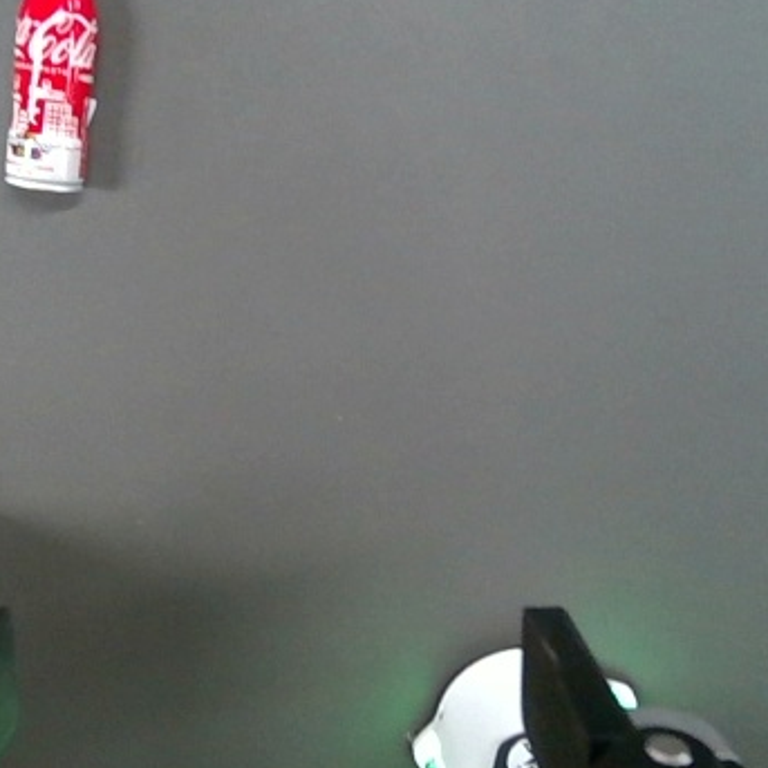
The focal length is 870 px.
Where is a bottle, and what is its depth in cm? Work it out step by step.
Position in the image: (57, 36)
Endpoints: (16, 41), (95, 47)
Apparent size = √((95 - 16)² + (47 - 41)²) = 79 px
Physical size ≈ 4.9 cm
Distance = focal length × physical size / apparent size = 870 × 4.9 / 79 = 54.0 cm
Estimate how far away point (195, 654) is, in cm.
69.6
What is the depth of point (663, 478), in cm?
66.1
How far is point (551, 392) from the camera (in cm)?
64.6
